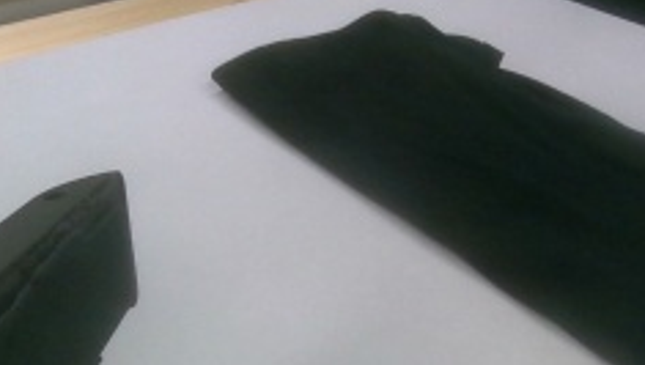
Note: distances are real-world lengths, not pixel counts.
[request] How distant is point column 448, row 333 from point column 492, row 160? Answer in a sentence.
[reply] Measured in 3D, the distance from point column 492, row 160 to point column 448, row 333 is 12.6 cm.
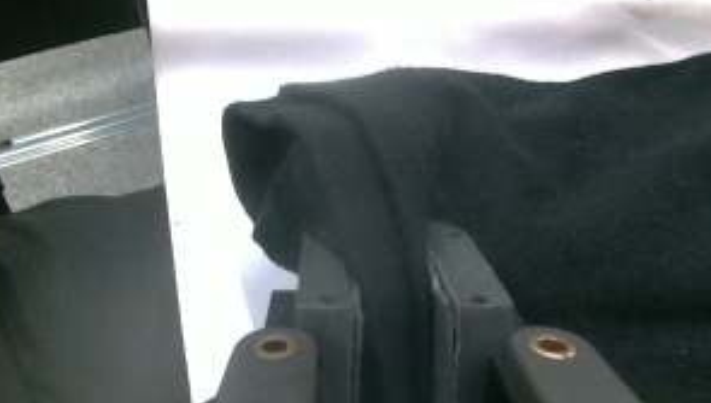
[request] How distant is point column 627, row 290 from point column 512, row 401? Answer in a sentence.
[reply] Measured in 3D, the distance from point column 512, row 401 to point column 627, row 290 is 9.2 cm.
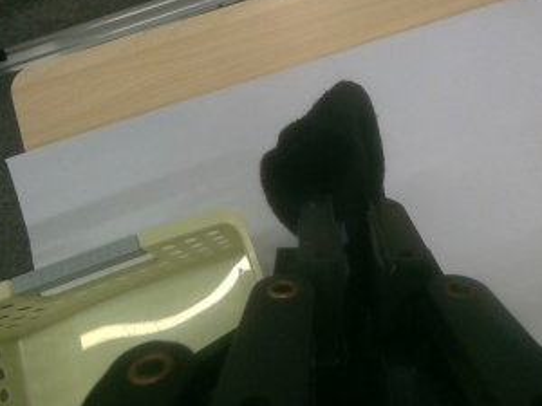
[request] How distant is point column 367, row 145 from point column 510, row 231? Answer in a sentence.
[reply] Measured in 3D, the distance from point column 510, row 231 to point column 367, row 145 is 26.3 cm.
